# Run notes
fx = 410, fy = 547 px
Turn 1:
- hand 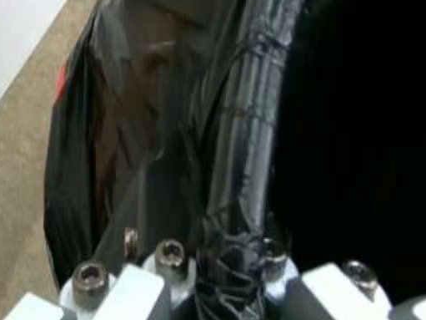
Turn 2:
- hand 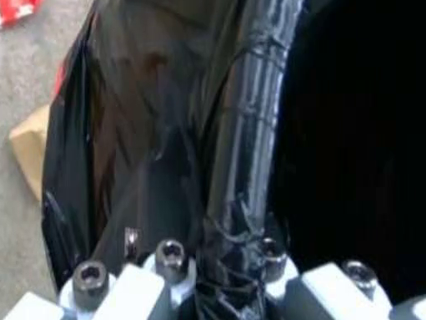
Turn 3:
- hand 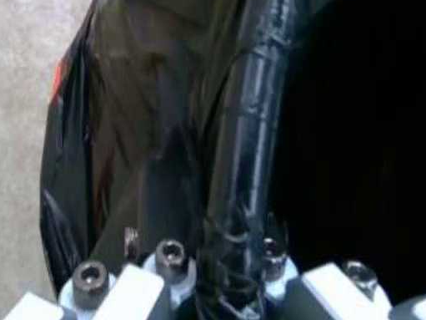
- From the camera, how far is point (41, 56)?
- 61.3 centimetres
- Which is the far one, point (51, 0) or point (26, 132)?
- point (51, 0)
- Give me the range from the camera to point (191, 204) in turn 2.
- 11.3 centimetres
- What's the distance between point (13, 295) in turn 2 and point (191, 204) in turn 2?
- 43.9 centimetres
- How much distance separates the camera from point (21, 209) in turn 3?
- 52.1 centimetres
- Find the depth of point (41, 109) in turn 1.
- 56.1 centimetres
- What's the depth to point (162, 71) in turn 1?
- 13.1 centimetres
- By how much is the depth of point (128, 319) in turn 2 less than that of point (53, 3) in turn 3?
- 58.9 centimetres
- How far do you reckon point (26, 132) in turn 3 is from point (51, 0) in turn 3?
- 20.1 centimetres
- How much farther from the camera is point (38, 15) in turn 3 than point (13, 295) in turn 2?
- 16.9 centimetres
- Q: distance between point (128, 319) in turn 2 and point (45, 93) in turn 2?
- 59.3 centimetres
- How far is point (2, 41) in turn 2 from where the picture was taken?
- 59.4 centimetres
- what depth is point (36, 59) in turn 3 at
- 60.6 centimetres
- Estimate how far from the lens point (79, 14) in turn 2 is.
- 71.7 centimetres
